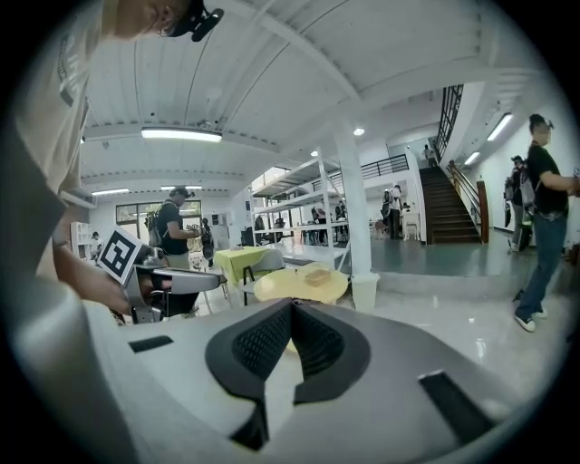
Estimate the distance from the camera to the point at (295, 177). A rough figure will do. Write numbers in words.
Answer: Two hundred nineteen centimetres.
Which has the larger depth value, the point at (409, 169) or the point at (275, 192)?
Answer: The point at (409, 169).
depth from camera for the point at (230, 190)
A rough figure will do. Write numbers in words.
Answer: Five hundred thirteen centimetres.
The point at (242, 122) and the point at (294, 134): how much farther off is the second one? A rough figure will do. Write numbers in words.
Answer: Fifty centimetres.
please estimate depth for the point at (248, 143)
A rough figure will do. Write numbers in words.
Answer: Two hundred thirty-seven centimetres.
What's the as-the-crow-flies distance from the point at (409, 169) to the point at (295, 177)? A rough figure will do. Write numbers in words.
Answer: Six hundred thirty-nine centimetres.
